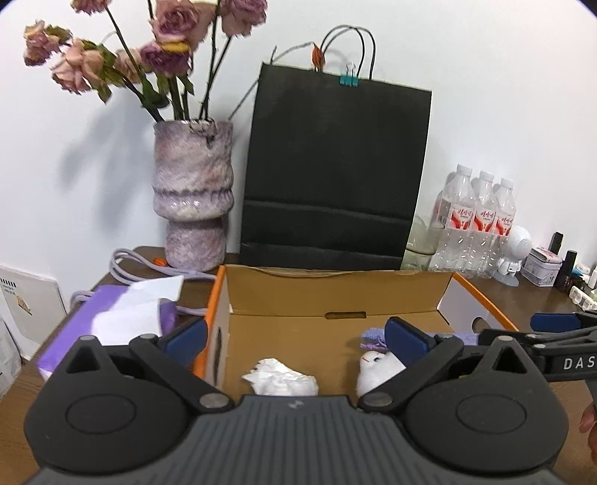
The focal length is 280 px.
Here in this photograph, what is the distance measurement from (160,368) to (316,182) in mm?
348

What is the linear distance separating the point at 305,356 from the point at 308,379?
74 mm

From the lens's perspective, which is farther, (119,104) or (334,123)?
(119,104)

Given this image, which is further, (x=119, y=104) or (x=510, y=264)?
(x=510, y=264)

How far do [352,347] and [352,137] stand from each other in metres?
0.279

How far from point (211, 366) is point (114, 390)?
16.3 cm

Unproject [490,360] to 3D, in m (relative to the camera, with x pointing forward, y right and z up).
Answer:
(0.068, 0.061, -0.035)

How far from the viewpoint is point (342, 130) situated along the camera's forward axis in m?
0.361

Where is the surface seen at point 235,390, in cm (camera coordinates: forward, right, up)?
(24.1, -5.9, -13.4)

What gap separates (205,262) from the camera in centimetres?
43.6

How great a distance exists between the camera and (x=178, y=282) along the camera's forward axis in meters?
0.246

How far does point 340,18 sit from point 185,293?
1.757 feet

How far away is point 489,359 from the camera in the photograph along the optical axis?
69 millimetres

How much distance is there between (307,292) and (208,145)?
0.242m

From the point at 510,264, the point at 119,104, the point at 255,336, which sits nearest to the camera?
the point at 255,336

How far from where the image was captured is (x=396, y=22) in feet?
1.189

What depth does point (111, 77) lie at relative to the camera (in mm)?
249

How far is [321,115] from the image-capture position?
354 mm

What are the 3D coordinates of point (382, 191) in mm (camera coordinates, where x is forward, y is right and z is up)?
(386, 123, 87)

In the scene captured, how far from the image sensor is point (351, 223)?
40.6 centimetres

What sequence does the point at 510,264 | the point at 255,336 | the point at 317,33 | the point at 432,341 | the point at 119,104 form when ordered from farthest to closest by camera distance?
the point at 510,264, the point at 119,104, the point at 317,33, the point at 255,336, the point at 432,341

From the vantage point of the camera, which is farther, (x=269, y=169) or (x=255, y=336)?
(x=269, y=169)

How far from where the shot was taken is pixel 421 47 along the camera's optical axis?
382mm
